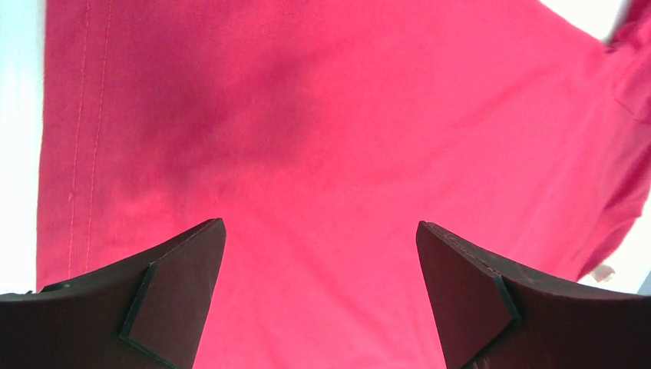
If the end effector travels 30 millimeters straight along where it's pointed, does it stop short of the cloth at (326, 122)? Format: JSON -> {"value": true}
